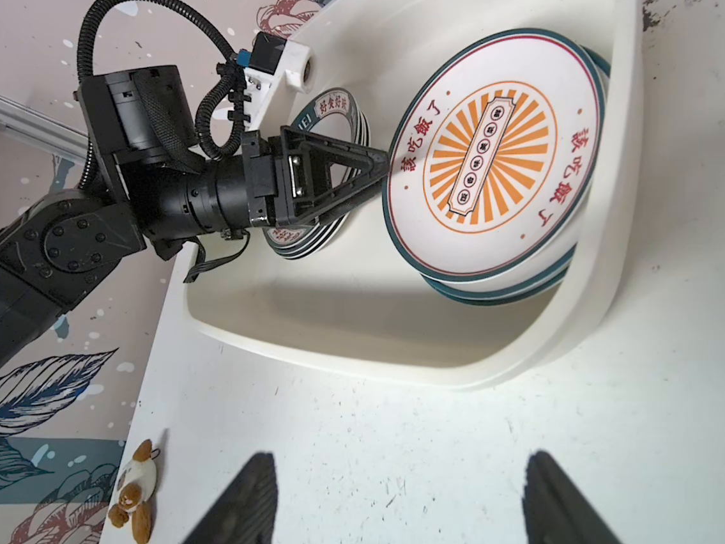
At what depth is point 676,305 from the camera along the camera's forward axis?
21.0cm

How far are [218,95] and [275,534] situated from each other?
351 millimetres

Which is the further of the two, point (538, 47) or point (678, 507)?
point (538, 47)

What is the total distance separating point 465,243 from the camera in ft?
0.948

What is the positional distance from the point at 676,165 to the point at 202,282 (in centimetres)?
45.5

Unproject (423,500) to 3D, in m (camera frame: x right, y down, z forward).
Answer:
(0.043, 0.141, 0.300)

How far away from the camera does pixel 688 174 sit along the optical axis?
217 millimetres

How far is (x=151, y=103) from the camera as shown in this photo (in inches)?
12.20

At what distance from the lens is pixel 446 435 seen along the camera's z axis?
0.982 ft

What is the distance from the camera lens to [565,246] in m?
0.237

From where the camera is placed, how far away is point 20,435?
29.09 inches

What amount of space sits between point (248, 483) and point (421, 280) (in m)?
0.272

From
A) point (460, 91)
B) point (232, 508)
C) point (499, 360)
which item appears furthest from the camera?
point (460, 91)

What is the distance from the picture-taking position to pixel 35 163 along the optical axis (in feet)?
2.642

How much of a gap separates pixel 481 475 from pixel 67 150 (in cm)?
89.1

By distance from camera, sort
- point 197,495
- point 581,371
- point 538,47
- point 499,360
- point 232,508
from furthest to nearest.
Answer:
point 197,495, point 538,47, point 581,371, point 499,360, point 232,508

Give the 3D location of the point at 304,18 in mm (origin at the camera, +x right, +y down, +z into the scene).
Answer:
(-77, -320, 558)

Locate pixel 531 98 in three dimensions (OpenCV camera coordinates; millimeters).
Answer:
(118, -112, 279)

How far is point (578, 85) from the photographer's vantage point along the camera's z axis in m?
0.251

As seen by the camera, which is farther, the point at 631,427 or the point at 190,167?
the point at 190,167

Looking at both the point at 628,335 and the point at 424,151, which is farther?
the point at 424,151

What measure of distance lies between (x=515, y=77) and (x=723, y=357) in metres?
0.205

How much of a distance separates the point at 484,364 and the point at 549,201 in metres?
0.119
